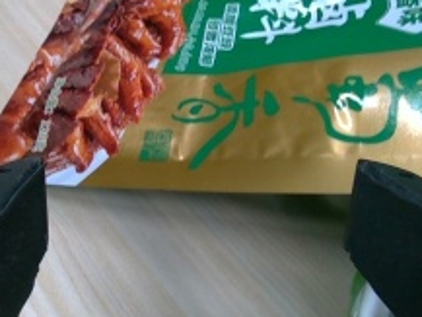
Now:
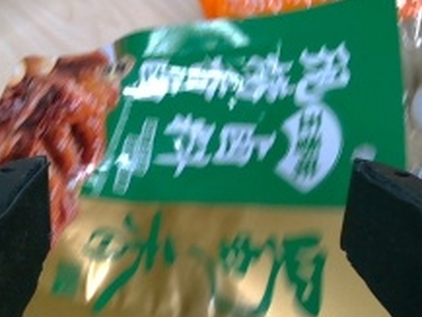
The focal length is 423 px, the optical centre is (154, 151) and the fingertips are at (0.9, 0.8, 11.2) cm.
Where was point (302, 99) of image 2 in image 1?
out of view
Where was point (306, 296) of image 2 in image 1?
out of view
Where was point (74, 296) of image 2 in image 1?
[166, 159]
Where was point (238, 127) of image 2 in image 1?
out of view
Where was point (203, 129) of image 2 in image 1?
[289, 6]
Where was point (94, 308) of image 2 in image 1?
[190, 165]
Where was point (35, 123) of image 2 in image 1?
[105, 21]
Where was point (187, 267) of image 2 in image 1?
[293, 114]
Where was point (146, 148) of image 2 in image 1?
[230, 28]
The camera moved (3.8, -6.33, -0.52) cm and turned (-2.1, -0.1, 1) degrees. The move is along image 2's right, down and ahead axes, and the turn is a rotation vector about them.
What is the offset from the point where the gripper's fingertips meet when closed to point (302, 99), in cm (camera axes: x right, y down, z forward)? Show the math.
In image 1: out of view, so can't triangulate
Estimated depth: about 17.8 cm
Right of the camera = (x - centre x) * depth / focal length = (302 - 154) * 17.8 / 423 = 6.2 cm
Down from the camera = (y - centre y) * depth / focal length = (99 - 151) * 17.8 / 423 = -2.2 cm
Offset = (right, down, depth) - fingertips = (6.2, -2.2, 17.8) - (0.9, 0.8, 11.2) = (5.3, -3.0, 6.6) cm
Between the fingers? no
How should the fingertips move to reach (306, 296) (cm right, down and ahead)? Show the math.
In image 1: out of view, so can't triangulate
Estimated depth: about 13.6 cm
Right of the camera = (x - centre x) * depth / focal length = (306 - 154) * 13.6 / 423 = 4.9 cm
Down from the camera = (y - centre y) * depth / focal length = (296 - 151) * 13.6 / 423 = 4.7 cm
Offset = (right, down, depth) - fingertips = (4.9, 4.7, 13.6) - (0.9, 0.8, 11.2) = (4.0, 3.9, 2.4) cm
Between the fingers? no
